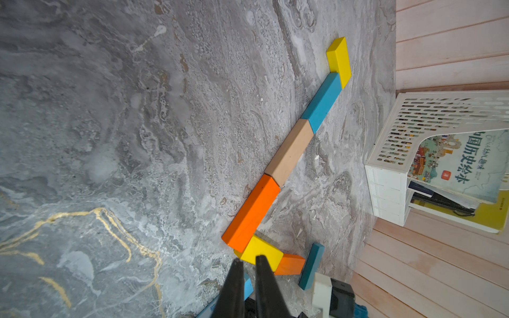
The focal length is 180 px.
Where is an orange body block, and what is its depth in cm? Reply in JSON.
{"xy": [239, 233], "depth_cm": 20.2}
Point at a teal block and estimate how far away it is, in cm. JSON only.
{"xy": [320, 105], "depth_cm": 25.3}
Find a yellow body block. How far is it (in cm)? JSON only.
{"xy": [338, 58], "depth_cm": 25.6}
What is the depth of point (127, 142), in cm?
12.8
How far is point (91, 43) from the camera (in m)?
0.106
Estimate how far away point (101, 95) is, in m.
0.114
